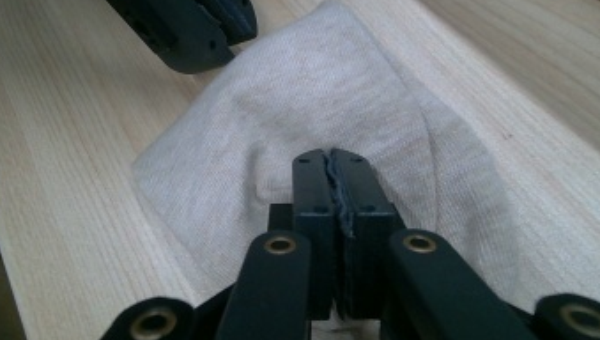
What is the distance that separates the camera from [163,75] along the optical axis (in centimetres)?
14.8

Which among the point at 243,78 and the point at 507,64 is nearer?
the point at 243,78

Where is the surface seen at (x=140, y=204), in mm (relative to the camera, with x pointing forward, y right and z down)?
(130, -54, 12)

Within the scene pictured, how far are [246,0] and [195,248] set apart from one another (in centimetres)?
8.8

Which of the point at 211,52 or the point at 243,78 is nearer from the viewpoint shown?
the point at 243,78

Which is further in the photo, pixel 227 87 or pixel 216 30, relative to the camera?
pixel 216 30

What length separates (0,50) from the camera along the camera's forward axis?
166 millimetres

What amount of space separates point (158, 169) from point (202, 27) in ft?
0.156

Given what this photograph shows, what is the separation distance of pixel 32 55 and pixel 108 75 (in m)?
0.042

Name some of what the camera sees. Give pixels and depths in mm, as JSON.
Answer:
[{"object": "cloth", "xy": [319, 84], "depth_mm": 90}]

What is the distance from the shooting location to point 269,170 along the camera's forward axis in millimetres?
93

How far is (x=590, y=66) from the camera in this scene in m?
0.125

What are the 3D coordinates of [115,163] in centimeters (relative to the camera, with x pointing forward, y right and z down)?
(13.7, -6.6, -0.2)

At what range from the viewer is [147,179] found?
0.101 m

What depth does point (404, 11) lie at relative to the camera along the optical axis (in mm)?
143

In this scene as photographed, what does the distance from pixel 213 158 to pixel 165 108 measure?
0.061 meters

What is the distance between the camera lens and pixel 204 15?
0.118 metres

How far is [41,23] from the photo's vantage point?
169mm
